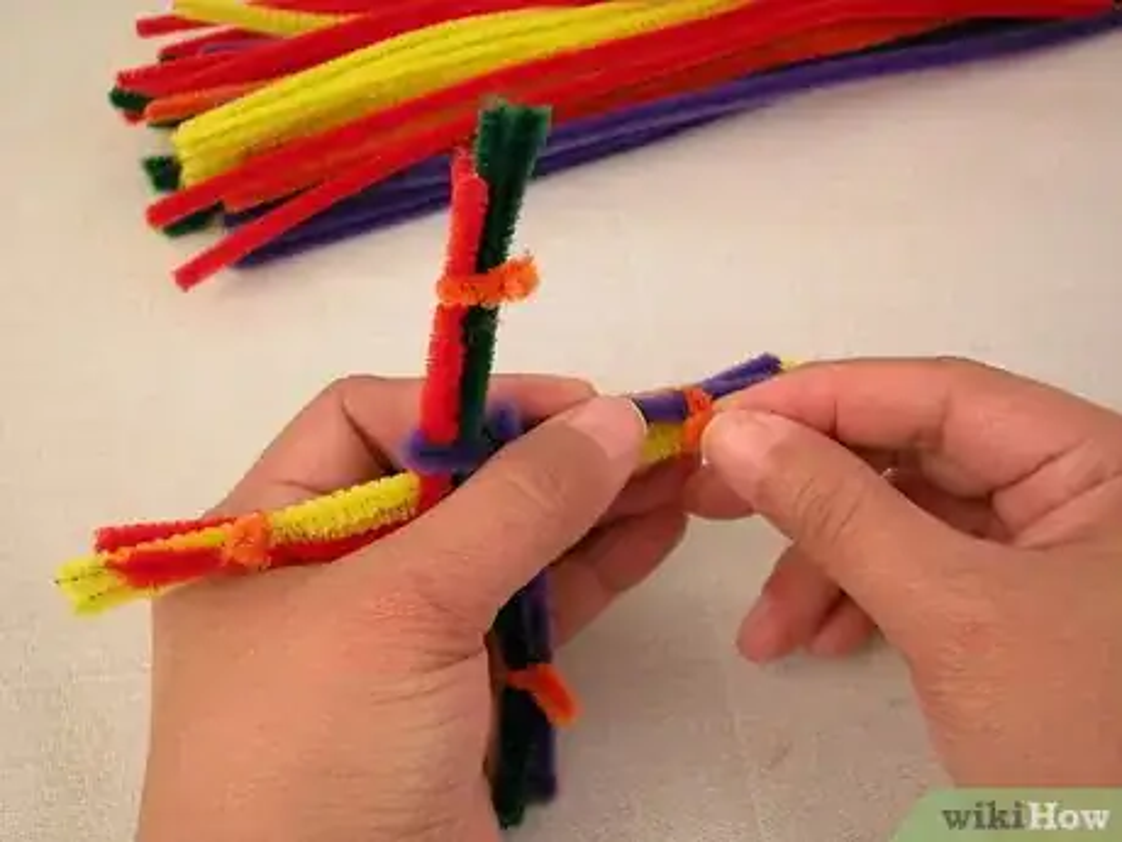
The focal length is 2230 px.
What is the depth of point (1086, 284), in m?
0.63
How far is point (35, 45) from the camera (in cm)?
70.2
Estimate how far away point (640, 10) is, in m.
0.66
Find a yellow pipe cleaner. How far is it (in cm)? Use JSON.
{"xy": [291, 528], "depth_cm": 49.7}
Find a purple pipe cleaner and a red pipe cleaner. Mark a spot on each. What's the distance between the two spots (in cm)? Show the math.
Purple pipe cleaner: at (711, 386), depth ~ 54.7 cm
Red pipe cleaner: at (452, 320), depth ~ 46.5 cm
Difference across the image ~ 6.1 cm
Depth difference = 54.7 - 46.5 = 8.2 cm
Straight-line distance = sqrt(difference across the image**2 + depth difference**2) = sqrt(6.1**2 + 8.2**2) = 10.2 cm
